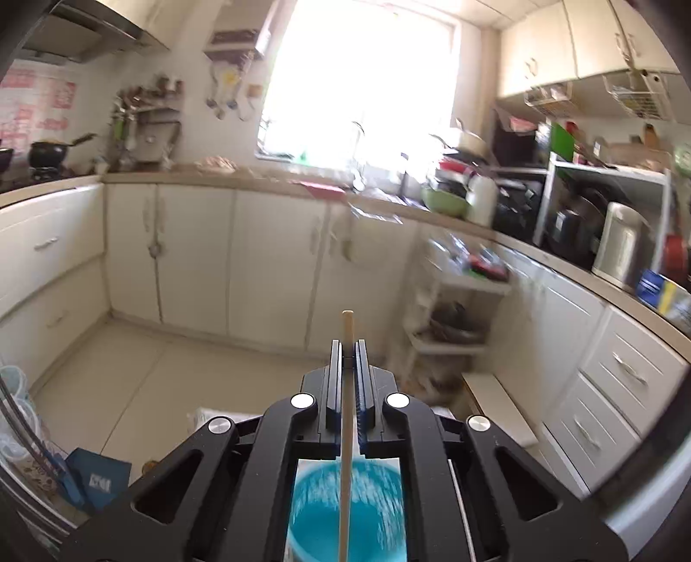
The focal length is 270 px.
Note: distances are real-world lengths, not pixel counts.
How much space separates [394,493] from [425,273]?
84.0 centimetres

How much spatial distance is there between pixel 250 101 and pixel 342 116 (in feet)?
1.80

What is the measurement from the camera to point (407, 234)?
3.345 ft

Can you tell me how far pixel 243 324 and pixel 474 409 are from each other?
3.274ft

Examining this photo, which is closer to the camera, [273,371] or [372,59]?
[273,371]

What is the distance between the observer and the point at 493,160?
1.22m

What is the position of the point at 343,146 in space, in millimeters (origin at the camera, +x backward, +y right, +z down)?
(-1407, 1, -781)

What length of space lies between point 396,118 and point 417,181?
0.42 meters

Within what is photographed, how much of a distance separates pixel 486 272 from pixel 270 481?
95.1 cm

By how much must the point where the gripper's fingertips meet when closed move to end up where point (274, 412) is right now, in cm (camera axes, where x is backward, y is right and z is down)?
(6.2, -2.0, 0.3)

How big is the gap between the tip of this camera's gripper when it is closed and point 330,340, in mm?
1069

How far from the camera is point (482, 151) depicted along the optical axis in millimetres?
1149

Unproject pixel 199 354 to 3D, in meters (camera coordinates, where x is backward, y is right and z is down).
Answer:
(-1.065, -0.666, 0.339)

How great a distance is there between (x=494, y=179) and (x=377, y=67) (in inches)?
39.04

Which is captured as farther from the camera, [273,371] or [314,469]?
[273,371]

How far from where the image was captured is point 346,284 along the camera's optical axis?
3.530 feet

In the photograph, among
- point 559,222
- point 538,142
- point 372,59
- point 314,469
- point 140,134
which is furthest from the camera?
point 372,59

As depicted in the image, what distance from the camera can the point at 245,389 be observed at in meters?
0.96

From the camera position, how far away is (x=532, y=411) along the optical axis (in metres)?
0.67

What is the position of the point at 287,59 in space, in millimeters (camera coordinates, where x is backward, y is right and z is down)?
(-1154, -339, -1326)

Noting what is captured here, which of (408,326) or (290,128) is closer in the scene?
(408,326)

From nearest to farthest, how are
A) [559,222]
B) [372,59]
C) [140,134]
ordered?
[559,222]
[140,134]
[372,59]

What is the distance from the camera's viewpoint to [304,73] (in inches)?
47.75

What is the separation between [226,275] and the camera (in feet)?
3.36

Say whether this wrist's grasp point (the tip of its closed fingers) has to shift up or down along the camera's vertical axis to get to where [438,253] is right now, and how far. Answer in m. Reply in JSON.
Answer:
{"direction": "up", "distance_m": 0.130}

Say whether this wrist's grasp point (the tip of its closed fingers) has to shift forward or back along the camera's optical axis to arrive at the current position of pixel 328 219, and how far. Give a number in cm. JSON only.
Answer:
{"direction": "forward", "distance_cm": 84.7}

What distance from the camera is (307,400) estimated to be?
0.242 ft
